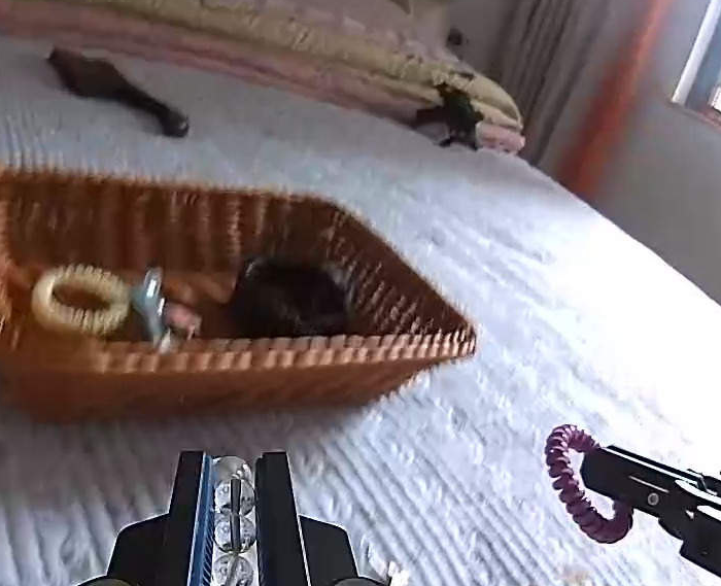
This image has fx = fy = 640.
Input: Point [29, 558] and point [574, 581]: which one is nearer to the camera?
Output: Point [29, 558].
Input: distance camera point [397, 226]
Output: Approximately 73.4 centimetres.
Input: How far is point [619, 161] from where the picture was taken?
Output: Approximately 213.9 centimetres.
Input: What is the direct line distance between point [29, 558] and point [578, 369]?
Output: Approximately 51.1 centimetres.
